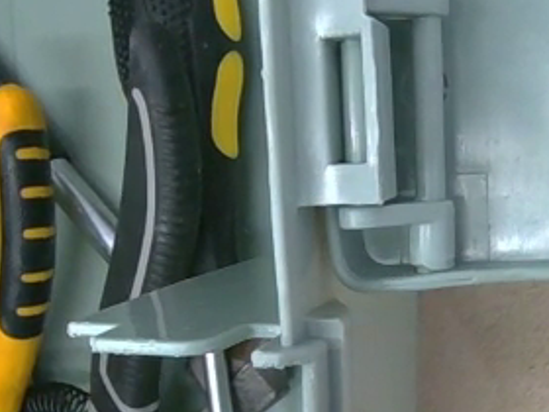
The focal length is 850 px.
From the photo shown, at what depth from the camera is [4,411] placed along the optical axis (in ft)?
0.618

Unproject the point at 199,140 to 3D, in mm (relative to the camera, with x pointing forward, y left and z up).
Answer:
(158, 13, 11)

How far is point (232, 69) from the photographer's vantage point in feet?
0.540

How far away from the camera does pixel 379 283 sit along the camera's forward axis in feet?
0.409

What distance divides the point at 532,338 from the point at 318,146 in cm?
10.4

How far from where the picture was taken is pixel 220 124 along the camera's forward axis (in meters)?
0.164

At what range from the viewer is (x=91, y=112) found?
19.8 cm

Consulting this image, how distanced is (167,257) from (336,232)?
0.041 m

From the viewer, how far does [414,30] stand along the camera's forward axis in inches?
4.92

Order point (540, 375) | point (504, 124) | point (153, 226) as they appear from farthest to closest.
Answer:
point (540, 375), point (153, 226), point (504, 124)

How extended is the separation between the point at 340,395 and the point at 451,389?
0.098 meters

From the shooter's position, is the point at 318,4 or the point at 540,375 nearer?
the point at 318,4

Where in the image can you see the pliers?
(0, 232)

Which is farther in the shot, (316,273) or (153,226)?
(153,226)

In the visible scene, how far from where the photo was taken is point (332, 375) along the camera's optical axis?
4.46 inches

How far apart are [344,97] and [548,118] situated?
0.035m

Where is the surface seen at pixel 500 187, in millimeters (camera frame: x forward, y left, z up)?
(133, -36, 3)

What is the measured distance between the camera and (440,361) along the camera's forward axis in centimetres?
20.3
